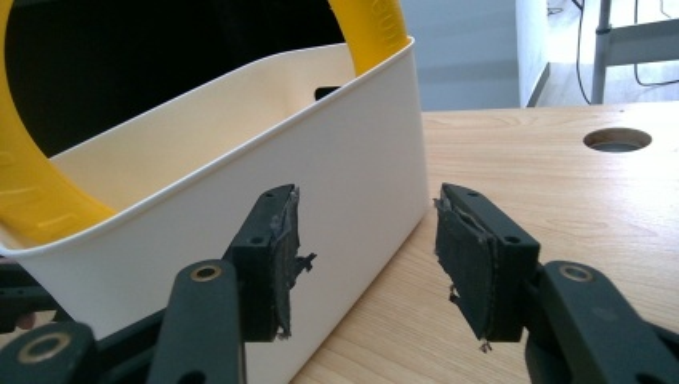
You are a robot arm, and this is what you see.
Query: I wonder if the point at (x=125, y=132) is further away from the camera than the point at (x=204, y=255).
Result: Yes.
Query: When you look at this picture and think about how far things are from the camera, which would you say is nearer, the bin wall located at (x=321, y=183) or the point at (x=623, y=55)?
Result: The bin wall located at (x=321, y=183).
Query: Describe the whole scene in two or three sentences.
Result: A white container with a yellow handle stands on a light wood-grain tabletop, with two dark, worn gripper jaws spread apart in front of it. The tabletop has a round hole on the right, and a pale wall, a grey metal frame and some cables are visible in the background.
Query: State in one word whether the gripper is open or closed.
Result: Open
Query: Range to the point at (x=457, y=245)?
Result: Approx. 3.5 in.
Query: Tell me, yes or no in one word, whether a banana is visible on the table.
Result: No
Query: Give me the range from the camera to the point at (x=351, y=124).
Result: Approx. 7.8 in.
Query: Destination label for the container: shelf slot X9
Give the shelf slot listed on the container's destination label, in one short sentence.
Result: The container should go to shelf slot X9.
